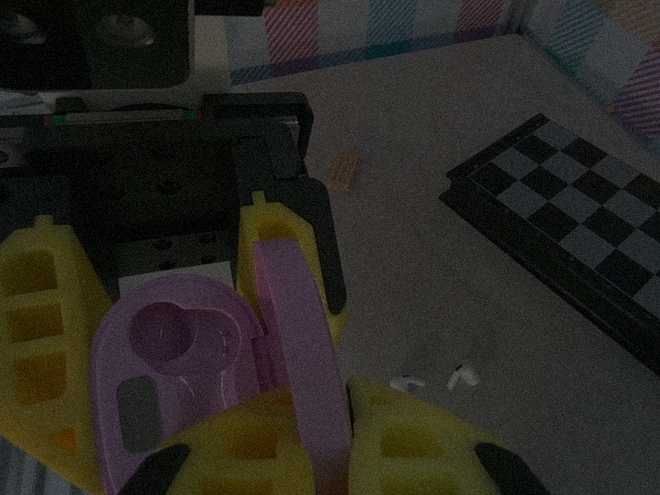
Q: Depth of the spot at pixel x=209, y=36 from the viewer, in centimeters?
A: 10.9 cm
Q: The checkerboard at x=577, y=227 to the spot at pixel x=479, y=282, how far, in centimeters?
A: 11.6 cm
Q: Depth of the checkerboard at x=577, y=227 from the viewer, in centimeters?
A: 42.0 cm
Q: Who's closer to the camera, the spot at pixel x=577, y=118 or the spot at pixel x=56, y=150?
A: the spot at pixel x=56, y=150
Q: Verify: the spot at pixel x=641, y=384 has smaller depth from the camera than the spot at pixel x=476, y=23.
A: yes
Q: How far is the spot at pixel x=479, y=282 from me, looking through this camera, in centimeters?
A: 43.1 cm
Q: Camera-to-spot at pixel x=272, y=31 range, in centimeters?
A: 65.4 cm
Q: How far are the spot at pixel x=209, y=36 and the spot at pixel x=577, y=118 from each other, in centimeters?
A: 63.2 cm
